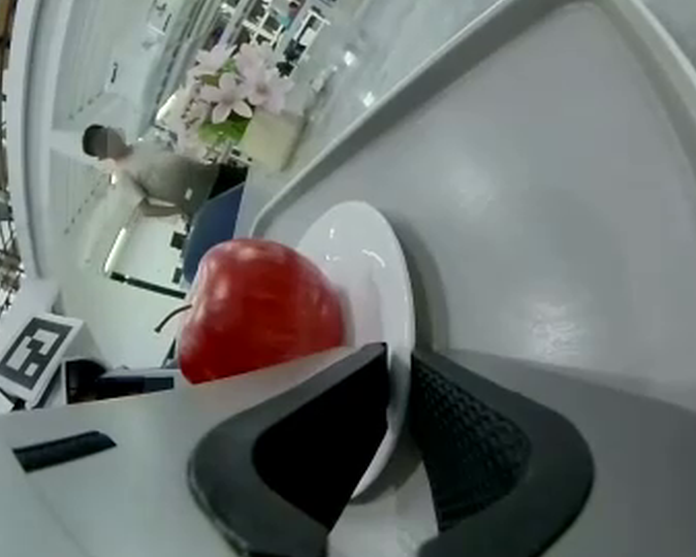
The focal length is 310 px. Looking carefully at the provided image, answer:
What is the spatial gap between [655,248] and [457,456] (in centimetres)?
8.1

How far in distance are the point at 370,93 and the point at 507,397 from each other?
0.931 feet

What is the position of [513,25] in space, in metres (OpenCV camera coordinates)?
(0.075, -0.115, 0.100)

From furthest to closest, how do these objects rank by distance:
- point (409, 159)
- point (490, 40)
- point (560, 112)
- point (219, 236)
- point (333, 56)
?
point (219, 236), point (333, 56), point (409, 159), point (490, 40), point (560, 112)

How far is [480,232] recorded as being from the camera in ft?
0.381

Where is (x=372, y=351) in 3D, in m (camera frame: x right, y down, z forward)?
(0.008, 0.025, 0.109)

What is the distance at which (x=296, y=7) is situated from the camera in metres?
1.857

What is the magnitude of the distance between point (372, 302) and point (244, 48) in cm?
42.0

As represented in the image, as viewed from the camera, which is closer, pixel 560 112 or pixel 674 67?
pixel 674 67

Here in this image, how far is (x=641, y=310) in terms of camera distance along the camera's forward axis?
6.3cm

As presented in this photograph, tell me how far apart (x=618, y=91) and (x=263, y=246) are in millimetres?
159

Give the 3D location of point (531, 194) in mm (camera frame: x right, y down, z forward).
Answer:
(66, -28, 97)

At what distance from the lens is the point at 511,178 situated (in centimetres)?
10.5

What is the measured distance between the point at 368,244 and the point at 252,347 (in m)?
0.070

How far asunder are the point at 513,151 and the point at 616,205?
4.8 centimetres

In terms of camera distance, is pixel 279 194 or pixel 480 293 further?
pixel 279 194

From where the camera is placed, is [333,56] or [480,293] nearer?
[480,293]

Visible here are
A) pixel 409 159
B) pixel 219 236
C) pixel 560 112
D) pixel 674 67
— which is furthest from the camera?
pixel 219 236

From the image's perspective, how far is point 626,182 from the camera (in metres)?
0.068

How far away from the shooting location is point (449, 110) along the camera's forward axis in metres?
0.140

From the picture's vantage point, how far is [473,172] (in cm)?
12.2

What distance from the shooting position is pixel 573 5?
0.251 feet

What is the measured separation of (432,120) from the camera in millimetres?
150
